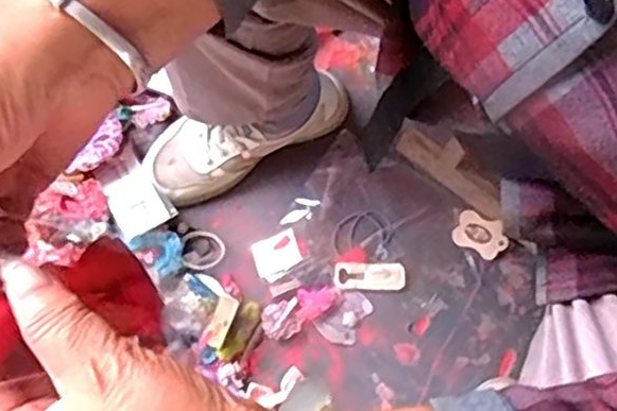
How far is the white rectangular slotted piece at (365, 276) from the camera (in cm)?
77.5
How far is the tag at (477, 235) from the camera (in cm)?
78.6
